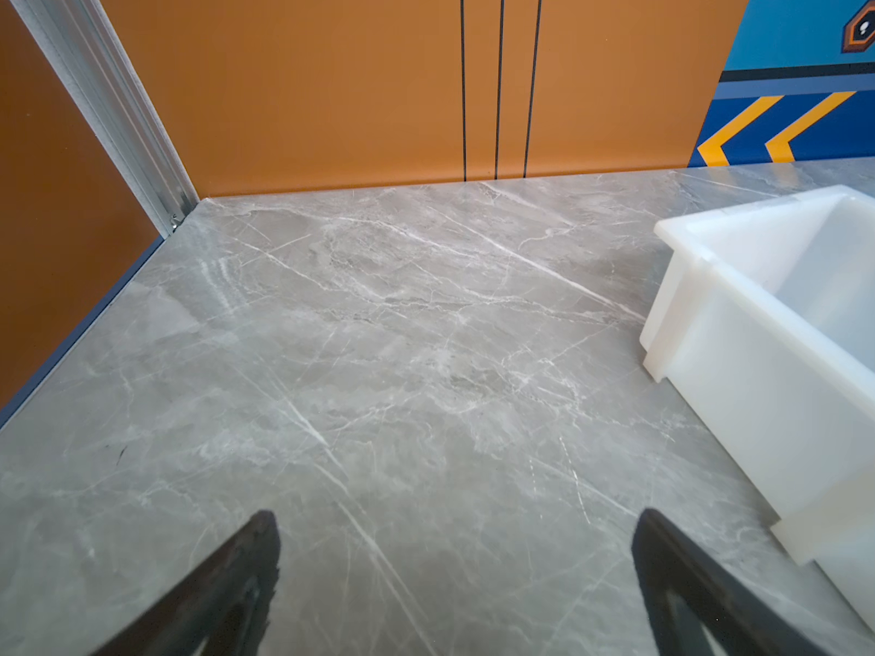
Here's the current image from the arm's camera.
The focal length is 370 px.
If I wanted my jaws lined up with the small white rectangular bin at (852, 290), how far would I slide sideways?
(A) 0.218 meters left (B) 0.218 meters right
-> (B)
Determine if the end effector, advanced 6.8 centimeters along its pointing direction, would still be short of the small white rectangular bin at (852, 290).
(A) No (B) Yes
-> (B)
